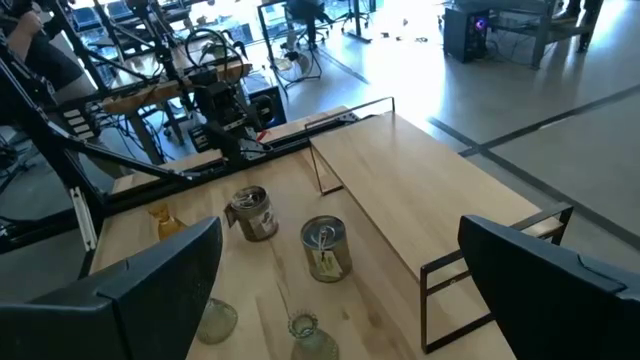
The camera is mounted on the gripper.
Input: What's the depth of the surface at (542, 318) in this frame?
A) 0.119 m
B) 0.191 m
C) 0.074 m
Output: C) 0.074 m
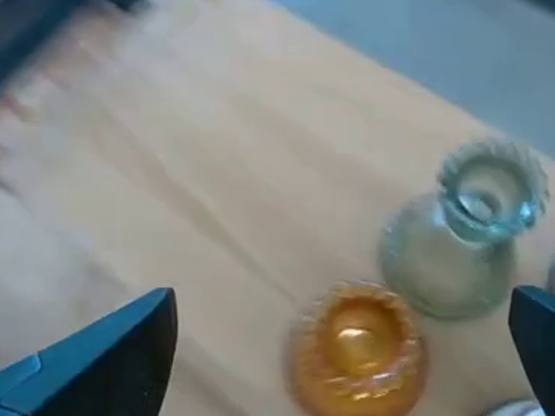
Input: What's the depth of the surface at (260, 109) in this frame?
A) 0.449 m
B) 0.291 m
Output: B) 0.291 m
